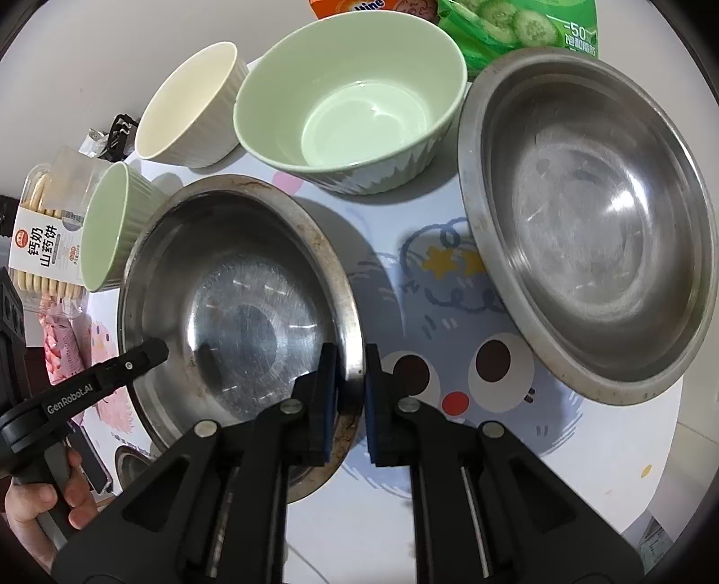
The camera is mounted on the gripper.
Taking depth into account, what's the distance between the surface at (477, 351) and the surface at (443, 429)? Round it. 8cm
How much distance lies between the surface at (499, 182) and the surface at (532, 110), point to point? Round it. 5cm
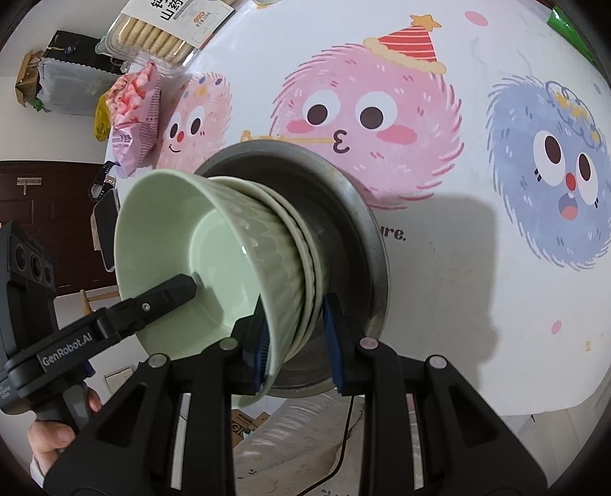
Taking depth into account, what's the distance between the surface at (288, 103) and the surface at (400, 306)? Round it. 19cm
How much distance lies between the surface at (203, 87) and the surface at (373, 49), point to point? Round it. 21cm
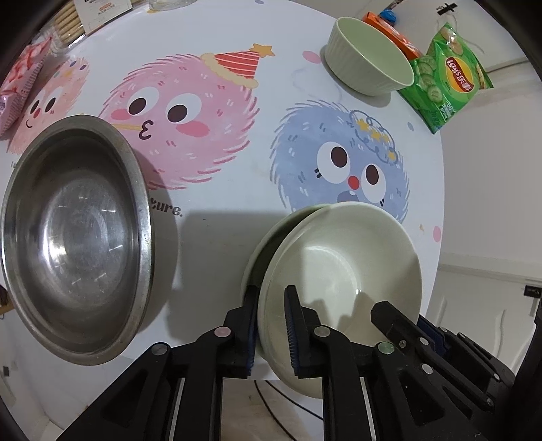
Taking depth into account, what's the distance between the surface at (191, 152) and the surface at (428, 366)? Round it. 22cm
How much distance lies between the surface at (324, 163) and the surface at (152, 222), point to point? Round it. 16cm
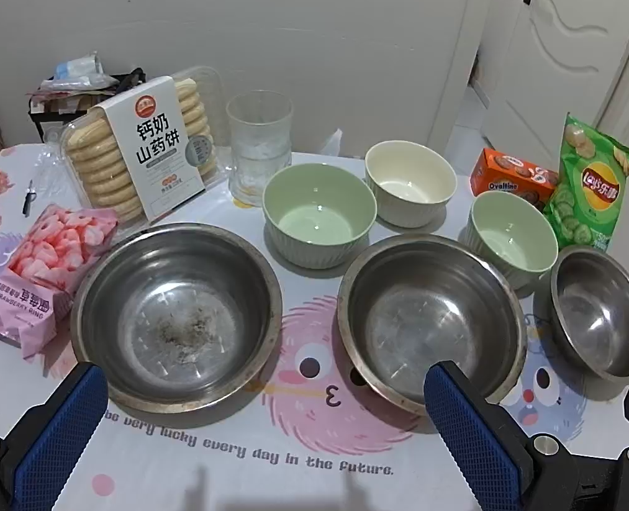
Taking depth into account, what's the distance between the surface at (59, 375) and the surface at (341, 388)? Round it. 27cm
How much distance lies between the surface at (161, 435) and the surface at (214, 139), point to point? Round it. 34cm
